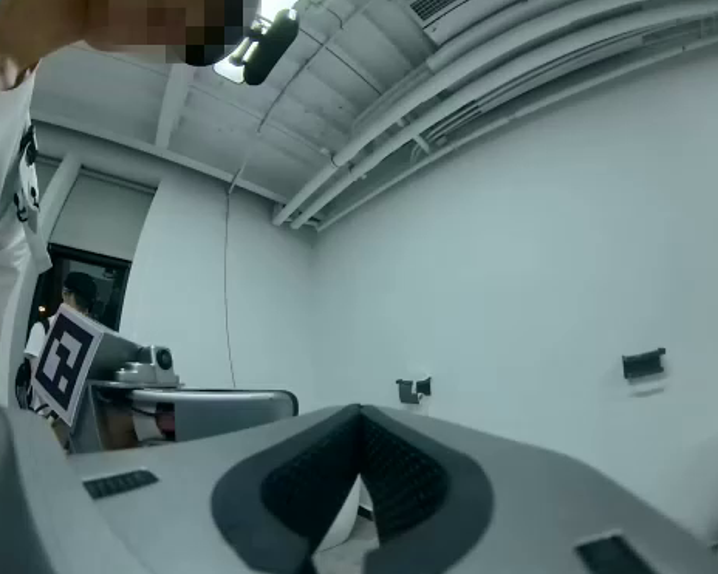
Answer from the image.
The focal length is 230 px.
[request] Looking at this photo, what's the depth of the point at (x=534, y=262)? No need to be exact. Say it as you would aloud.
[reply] ninety-six centimetres
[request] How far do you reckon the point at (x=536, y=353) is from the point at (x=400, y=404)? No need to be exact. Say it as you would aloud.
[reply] eighty-three centimetres
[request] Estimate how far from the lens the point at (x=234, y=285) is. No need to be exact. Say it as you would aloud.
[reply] one hundred seventy-seven centimetres
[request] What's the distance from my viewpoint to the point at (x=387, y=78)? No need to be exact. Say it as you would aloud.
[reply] one hundred twenty-one centimetres
